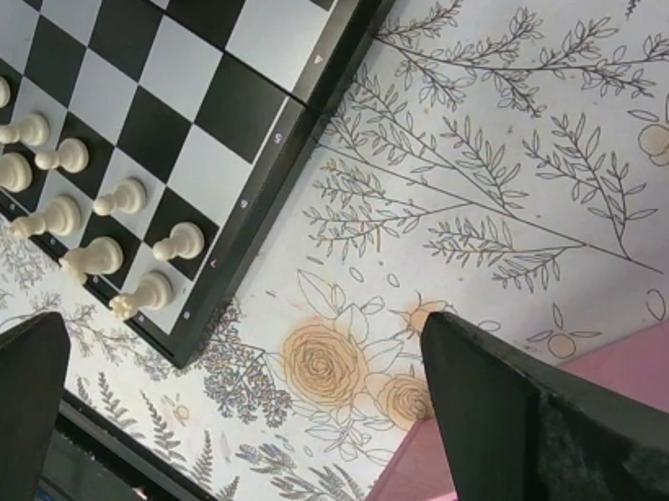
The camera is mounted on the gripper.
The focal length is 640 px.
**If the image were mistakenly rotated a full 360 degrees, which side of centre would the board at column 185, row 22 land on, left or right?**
left

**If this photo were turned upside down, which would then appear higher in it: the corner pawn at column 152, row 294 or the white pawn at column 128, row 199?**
the corner pawn

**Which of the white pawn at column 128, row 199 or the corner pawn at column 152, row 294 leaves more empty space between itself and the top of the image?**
the corner pawn

